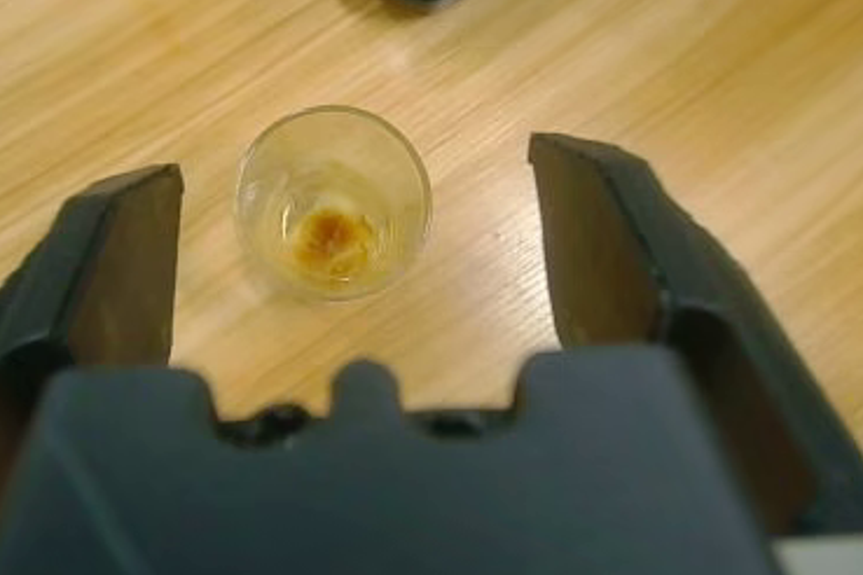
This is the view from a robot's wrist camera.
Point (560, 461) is 0.27 m above the table.
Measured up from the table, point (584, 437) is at 0.27 m.
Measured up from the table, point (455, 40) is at 0.00 m.
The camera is 0.32 m above the table.
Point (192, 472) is 0.27 m above the table.
